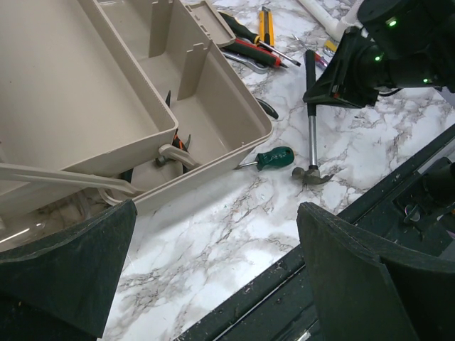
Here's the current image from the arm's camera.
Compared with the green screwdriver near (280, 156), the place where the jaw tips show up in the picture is lower.
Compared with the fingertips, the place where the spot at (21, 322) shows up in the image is lower.
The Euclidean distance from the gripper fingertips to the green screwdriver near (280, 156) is 299 mm.
